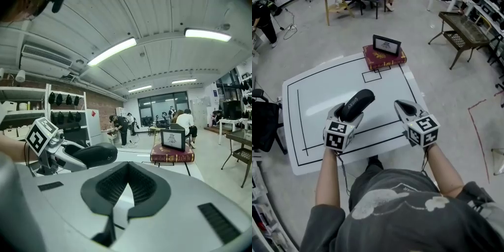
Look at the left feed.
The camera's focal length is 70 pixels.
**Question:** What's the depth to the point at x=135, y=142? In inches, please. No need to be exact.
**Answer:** 126 inches from the camera.

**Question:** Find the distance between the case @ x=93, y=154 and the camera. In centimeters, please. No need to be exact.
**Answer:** The camera is 18 centimeters from the case @ x=93, y=154.

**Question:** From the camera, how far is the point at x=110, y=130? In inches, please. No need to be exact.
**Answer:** I'd estimate 121 inches.

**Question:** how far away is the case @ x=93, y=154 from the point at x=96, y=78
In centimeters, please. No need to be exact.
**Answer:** Around 345 centimeters.

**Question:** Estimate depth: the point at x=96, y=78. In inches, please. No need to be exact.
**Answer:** The camera is 106 inches from the point at x=96, y=78.

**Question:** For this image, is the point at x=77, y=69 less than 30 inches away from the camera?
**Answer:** Nope.

